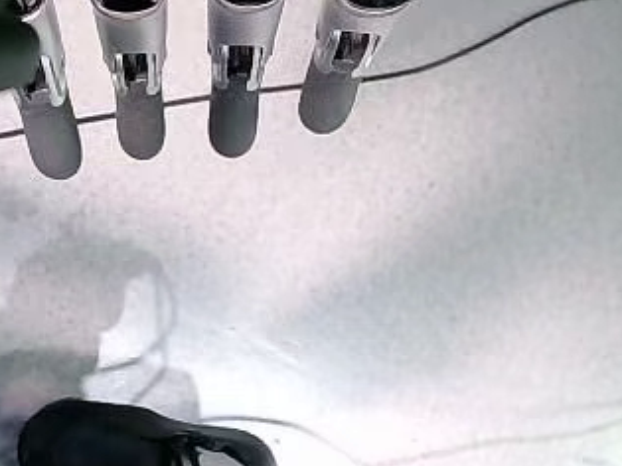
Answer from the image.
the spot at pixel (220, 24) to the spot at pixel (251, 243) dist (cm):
34.6
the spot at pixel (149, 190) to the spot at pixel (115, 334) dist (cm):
12.0
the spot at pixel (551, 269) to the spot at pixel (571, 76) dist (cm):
16.5
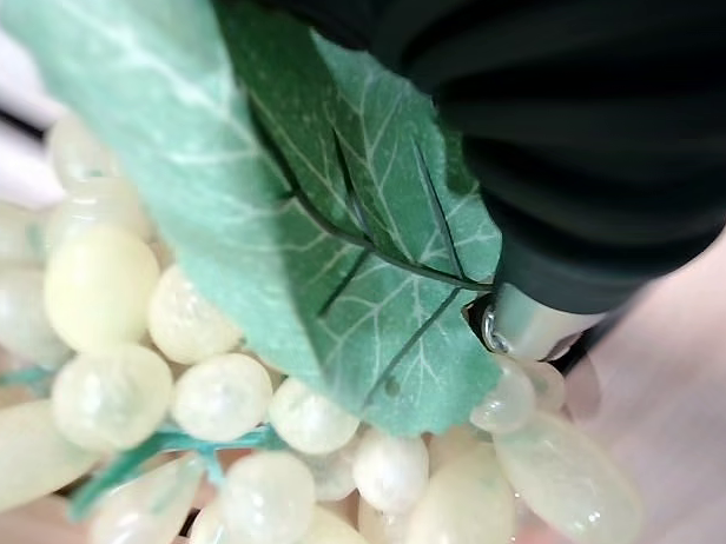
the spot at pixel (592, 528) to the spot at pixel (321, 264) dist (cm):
9.6
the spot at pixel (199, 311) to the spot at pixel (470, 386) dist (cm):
7.4
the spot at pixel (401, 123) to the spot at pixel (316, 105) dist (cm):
1.9
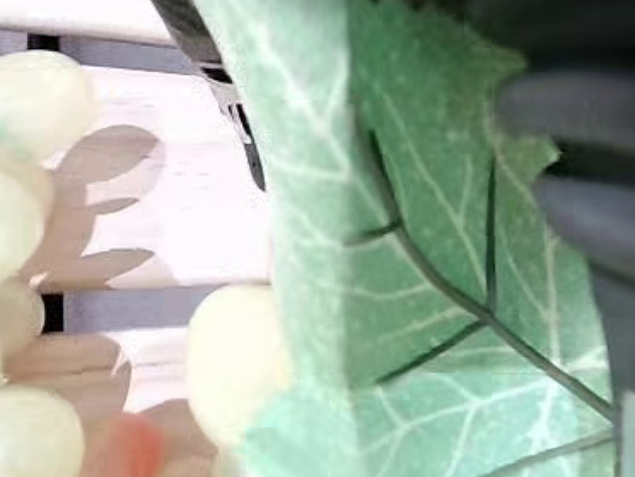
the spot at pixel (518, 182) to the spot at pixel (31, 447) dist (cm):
9.1
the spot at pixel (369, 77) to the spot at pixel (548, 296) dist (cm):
4.4
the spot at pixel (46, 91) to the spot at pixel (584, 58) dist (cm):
10.8
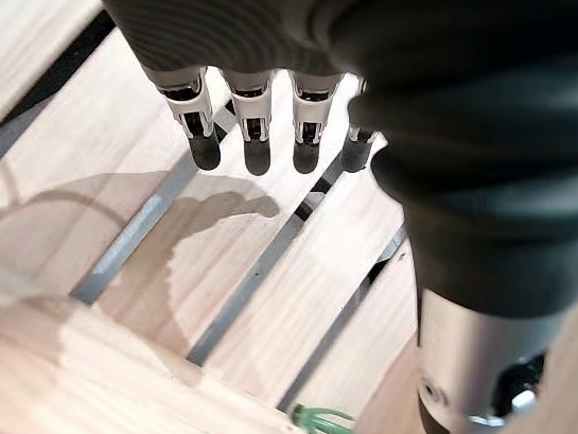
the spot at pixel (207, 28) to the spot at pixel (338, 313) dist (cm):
20.2
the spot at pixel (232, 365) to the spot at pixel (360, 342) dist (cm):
9.5
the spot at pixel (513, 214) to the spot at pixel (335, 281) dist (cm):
19.0
